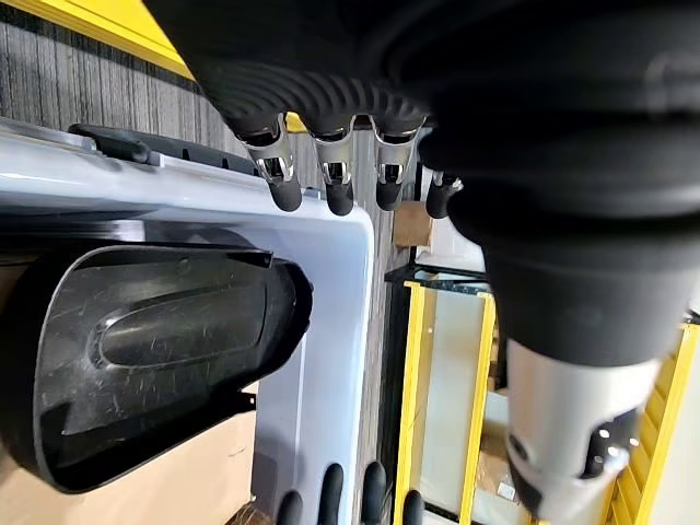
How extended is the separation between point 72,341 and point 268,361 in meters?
0.18

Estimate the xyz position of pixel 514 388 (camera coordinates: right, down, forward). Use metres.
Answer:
(0.032, 0.022, 0.071)

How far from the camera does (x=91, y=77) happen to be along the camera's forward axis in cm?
45.5

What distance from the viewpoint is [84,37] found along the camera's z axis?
443 mm

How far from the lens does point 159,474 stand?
10.36 inches

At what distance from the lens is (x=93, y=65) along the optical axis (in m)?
0.45

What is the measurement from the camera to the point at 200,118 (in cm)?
61.0

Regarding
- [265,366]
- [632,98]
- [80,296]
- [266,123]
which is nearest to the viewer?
[632,98]

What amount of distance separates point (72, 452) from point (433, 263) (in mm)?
1381

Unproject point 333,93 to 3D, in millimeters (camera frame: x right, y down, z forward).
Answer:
(-6, -43, 78)

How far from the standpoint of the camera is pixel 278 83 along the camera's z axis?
77 mm

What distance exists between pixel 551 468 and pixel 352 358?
1.091 feet

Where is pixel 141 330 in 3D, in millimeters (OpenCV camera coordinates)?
(-142, 32, 226)

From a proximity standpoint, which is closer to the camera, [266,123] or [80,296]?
[266,123]

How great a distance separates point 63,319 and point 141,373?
0.06 meters

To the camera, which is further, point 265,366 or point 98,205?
point 265,366

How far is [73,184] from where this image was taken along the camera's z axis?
0.12 metres

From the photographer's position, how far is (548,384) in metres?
0.06

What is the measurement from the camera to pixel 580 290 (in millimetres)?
53

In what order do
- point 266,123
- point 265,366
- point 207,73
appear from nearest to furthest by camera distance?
point 207,73 < point 266,123 < point 265,366

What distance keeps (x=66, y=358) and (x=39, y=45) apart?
1.457 feet

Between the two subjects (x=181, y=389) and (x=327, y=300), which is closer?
(x=181, y=389)

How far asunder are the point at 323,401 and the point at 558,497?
36.1 cm
